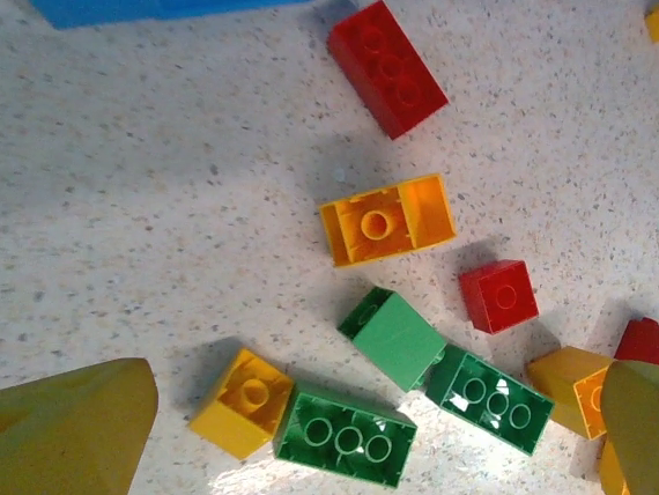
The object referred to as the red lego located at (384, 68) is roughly 6.3 cm long.
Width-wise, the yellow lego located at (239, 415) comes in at 3.3 cm.
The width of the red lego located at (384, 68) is 3.6 cm.
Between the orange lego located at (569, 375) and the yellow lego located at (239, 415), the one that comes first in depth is the yellow lego.
